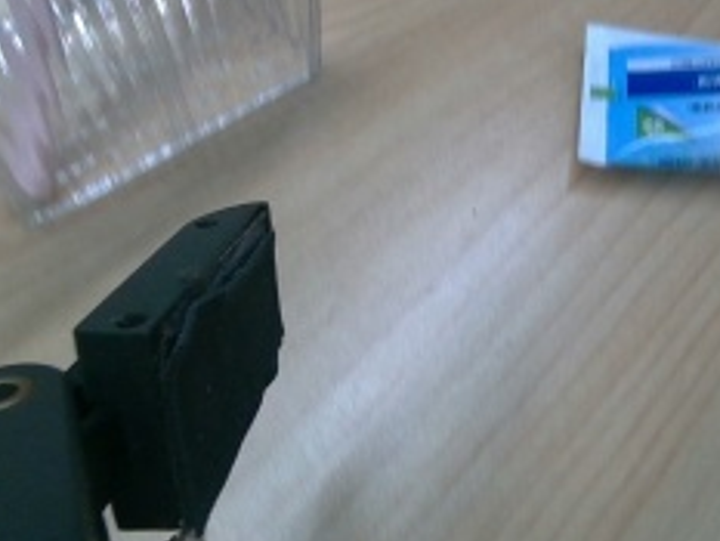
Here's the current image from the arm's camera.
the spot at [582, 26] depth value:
22.5 cm
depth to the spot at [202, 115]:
19.8 cm
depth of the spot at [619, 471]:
15.5 cm
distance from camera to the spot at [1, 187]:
17.7 cm
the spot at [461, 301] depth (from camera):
17.8 cm
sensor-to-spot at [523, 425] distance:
16.2 cm
